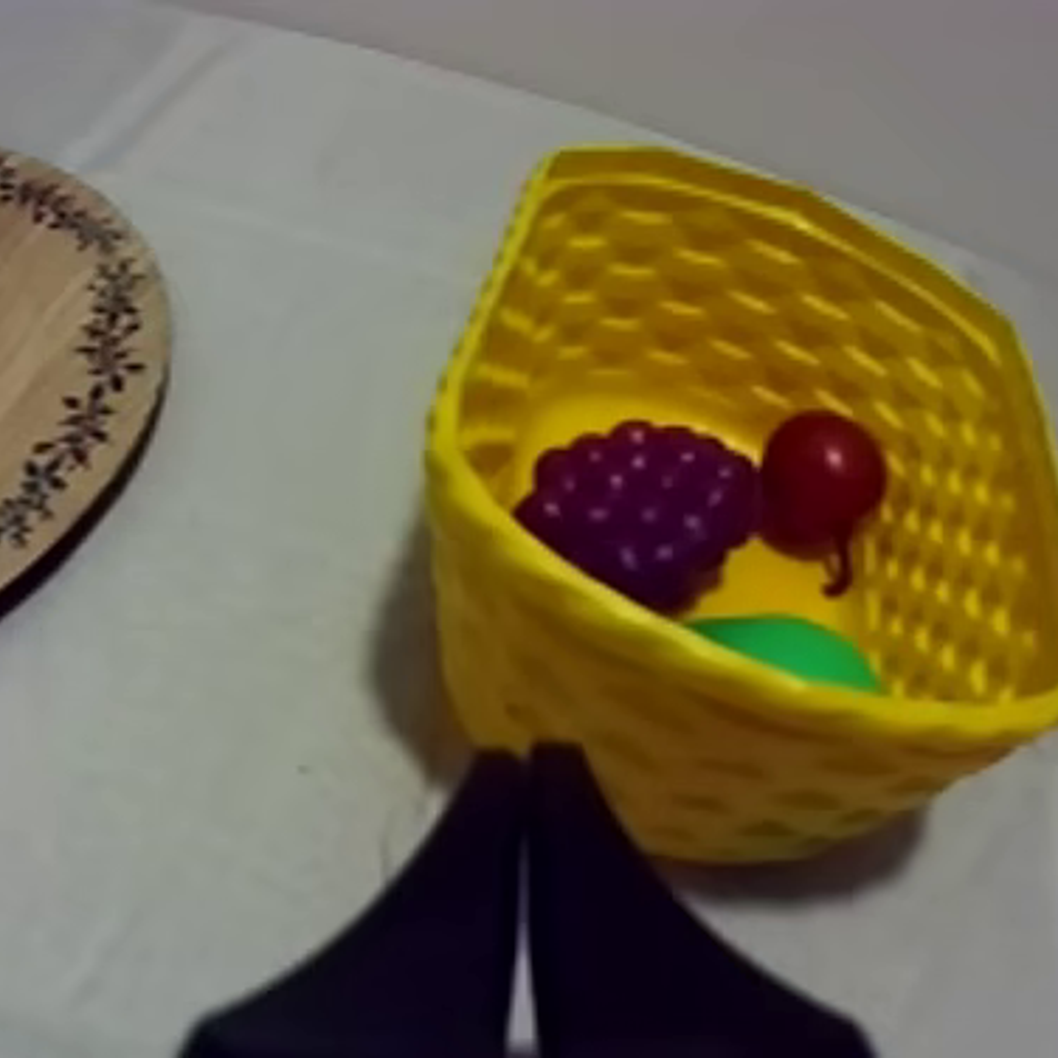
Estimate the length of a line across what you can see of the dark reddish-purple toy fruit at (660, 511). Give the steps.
True span ≈ 6.1 cm
Edges: (553, 450), (729, 551)
Span in pixels = √((729 - 553)² + (551 - 450)²) = 203 px
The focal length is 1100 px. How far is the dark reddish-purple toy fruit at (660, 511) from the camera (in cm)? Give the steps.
Depth = focal length × true span / span in pixels = 1100 × 6.1 / 203 = 33.1 cm
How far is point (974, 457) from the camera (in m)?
0.356
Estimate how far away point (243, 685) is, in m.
0.296
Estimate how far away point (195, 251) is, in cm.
41.8
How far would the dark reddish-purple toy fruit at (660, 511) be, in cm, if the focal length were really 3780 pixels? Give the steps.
Depth = focal length × true span / span in pixels = 3780 × 6.1 / 203 = 113.6 cm
